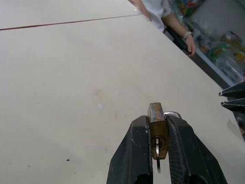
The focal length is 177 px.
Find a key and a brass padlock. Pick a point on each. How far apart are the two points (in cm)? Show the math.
Key: at (157, 161), depth ~ 9.3 cm
Brass padlock: at (158, 133), depth ~ 9.2 cm
Offset in the image plane ~ 1.5 cm
Depth offset = 9.3 - 9.2 = 0.1 cm
Total distance = sqrt(offset in the image plane**2 + depth offset**2) = sqrt(1.5**2 + 0.1**2) = 1.5 cm
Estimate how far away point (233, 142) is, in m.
0.33
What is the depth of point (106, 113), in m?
0.17
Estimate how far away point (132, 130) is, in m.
0.08
